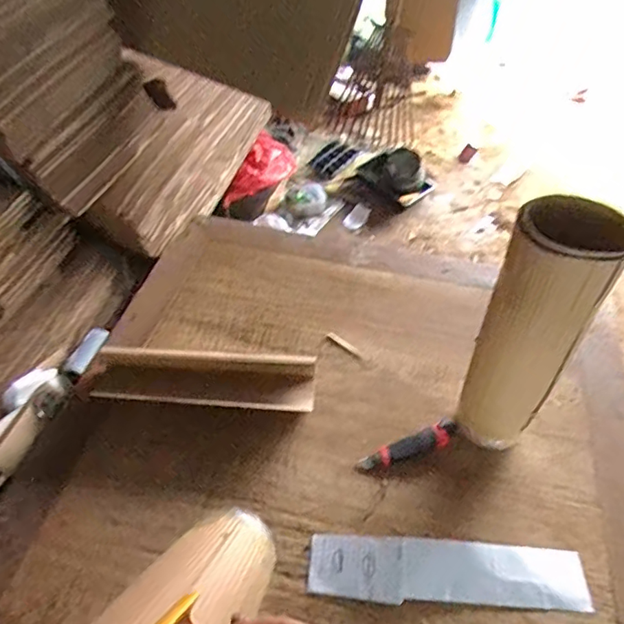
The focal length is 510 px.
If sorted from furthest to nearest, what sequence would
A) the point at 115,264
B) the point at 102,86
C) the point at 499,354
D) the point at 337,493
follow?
1. the point at 115,264
2. the point at 102,86
3. the point at 337,493
4. the point at 499,354

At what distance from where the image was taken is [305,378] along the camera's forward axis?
910mm

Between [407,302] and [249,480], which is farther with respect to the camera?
[407,302]

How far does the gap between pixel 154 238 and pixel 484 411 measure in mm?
731

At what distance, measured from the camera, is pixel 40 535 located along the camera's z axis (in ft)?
2.35

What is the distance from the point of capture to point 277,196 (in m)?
2.00

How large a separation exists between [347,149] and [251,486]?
5.618 feet

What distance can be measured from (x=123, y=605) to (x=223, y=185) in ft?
3.64

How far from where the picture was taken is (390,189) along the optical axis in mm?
2095

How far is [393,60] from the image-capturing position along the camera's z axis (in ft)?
6.88

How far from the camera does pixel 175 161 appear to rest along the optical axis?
1.05 meters

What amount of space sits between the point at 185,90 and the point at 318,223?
0.97 metres

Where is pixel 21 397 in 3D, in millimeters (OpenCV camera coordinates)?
(-483, 142, 842)

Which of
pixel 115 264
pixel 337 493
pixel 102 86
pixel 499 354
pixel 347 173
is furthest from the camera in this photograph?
pixel 347 173

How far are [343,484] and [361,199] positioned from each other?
149.1 cm

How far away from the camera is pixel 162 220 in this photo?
105.9cm

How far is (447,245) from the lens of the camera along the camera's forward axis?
199.7 cm

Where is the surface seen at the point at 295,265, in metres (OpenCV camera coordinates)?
(-0.035, -0.101, 1.098)

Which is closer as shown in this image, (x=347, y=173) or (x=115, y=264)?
(x=115, y=264)

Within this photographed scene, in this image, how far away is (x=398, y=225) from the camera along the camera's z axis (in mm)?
2050

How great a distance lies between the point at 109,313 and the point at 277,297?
0.35 m

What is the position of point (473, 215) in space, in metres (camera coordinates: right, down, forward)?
(0.670, -0.401, 2.102)

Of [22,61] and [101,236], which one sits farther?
[101,236]
